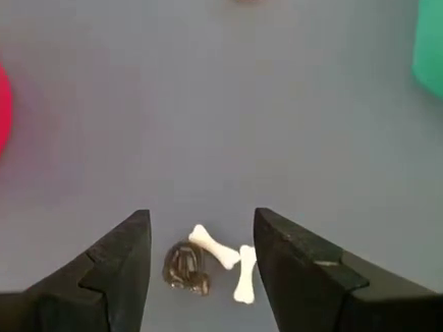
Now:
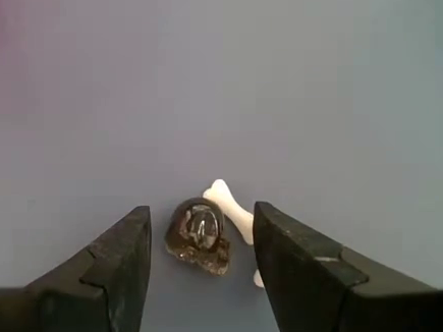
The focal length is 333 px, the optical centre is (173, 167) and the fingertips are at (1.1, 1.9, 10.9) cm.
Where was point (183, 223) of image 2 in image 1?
[173, 260]
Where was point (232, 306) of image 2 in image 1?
[218, 317]
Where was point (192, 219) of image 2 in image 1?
[180, 257]
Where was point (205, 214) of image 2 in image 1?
[189, 253]
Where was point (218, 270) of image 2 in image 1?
[203, 292]
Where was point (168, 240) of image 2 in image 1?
[163, 274]
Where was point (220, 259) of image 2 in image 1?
[203, 284]
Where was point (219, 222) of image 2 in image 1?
[199, 259]
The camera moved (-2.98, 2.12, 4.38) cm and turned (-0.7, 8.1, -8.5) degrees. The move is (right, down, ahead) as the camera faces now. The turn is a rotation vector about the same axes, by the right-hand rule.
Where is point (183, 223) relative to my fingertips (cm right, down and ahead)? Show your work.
In image 1: (173, 260)
Lens distortion: small
Without the rotation = (173, 260) rotated by (0.7, -8.1, 8.5) degrees = (112, 252)
Disparity in x = 112 − 183 = -71 px
Pixels from centre = 112 − 173 = -61 px
Depth = (focal length × move right − pixels from centre × move ahead) ÷ disparity = (333 × (-2.98) − (-61) × 4.38) ÷ (-71) = (-992.34 − (-267.18)) ÷ (-71) = -725.16 ÷ (-71) = 10.2 cm
Right of the camera = (x − centre x) × depth ÷ focal length = (183 − 173) × 10.2 ÷ 333 = 0.3 cm
Down from the camera = (y − centre y) × depth ÷ focal length = (223 − 167) × 10.2 ÷ 333 = 1.7 cm
From the fingertips = (right, down, depth) − fingertips = (0.3, 1.7, 10.2) − (1.1, 1.9, 10.9) = (-0.8, -0.2, -0.7) cm
Between the fingers? yes
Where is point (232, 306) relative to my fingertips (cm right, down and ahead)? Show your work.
In image 1: (218, 317)
Lens distortion: small
Without the rotation = (218, 317) rotated by (0.7, -8.1, 8.5) degrees = (149, 313)
Disparity in x = 149 − 232 = -83 px
Pixels from centre = 149 − 173 = -24 px
Depth = (focal length × move right − pixels from centre × move ahead) ÷ disparity = (333 × (-2.98) − (-24) × 4.38) ÷ (-83) = (-992.34 − (-105.12)) ÷ (-83) = -887.22 ÷ (-83) = 10.7 cm
Right of the camera = (x − centre x) × depth ÷ focal length = (232 − 173) × 10.7 ÷ 333 = 1.9 cm
Down from the camera = (y − centre y) × depth ÷ focal length = (306 − 167) × 10.7 ÷ 333 = 4.5 cm
From the fingertips = (right, down, depth) − fingertips = (1.9, 4.5, 10.7) − (1.1, 1.9, 10.9) = (0.8, 2.6, -0.2) cm
Between the fingers? no
